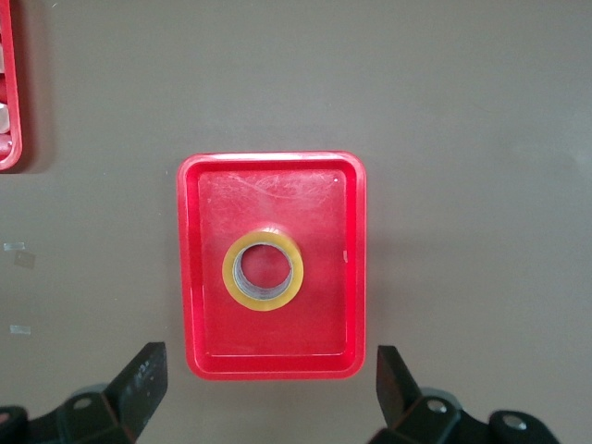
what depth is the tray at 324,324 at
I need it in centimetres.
54.9
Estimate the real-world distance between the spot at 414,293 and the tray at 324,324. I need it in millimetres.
146
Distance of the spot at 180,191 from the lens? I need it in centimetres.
50.4
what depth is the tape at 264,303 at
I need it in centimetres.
49.7
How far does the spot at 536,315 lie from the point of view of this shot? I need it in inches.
21.6
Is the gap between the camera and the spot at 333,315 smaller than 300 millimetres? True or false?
False.
